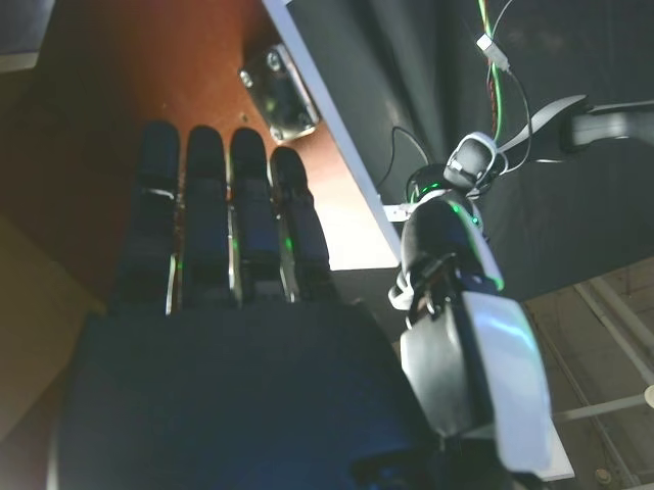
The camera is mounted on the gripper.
(1) If I'm looking through this camera, how far away is point x=513, y=265? Reply in plain English.
Solution: 38 inches, roughly.
(2) Does point x=337, y=31 fall at a range of less than 17 inches from the camera?
Solution: Nope.
(3) Is point x=356, y=282 at less than 70 inches from the camera?
Solution: Yep.
(4) distance camera point x=559, y=270
Reply in plain English.
Solution: About 38 inches from the camera.
(5) Point x=337, y=31 from point x=649, y=77, distance? Reply in plain English.
Solution: Close to 30 inches.
